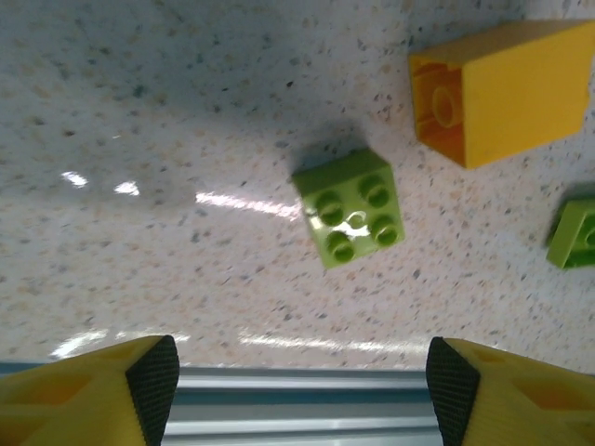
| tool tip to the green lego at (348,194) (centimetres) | 5 |
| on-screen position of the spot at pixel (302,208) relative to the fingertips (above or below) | above |
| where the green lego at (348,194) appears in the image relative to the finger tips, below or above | above |
